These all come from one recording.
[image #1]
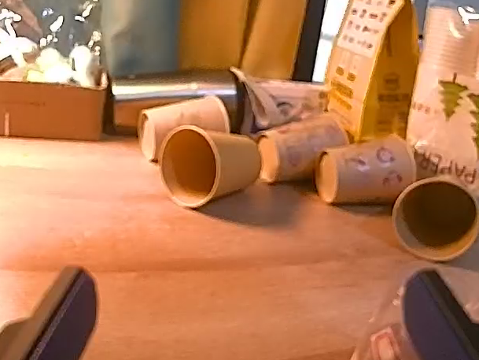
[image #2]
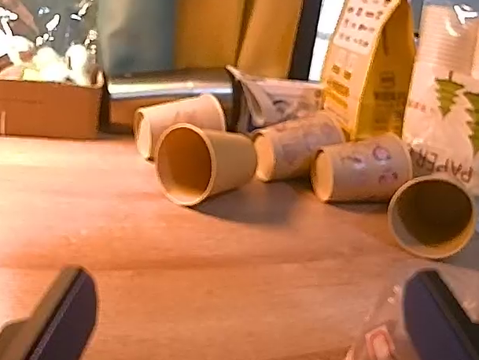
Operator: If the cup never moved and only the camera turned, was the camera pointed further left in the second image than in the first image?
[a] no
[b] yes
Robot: a
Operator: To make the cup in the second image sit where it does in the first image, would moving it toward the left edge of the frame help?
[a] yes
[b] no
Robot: b
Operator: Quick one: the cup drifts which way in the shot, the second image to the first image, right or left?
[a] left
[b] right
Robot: b
